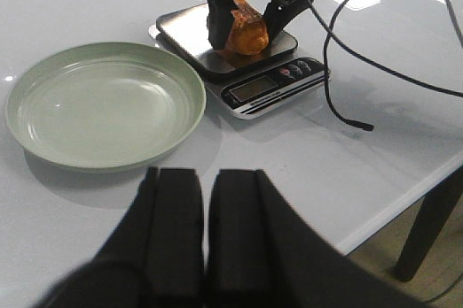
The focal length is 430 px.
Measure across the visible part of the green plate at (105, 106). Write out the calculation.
Real span ≈ 19.1 cm
Edge pixels: (6, 107), (204, 107)
Span in the image = 204 − 6 = 198 px
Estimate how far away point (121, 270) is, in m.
0.07
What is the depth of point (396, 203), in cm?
40.0
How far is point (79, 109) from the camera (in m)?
0.46
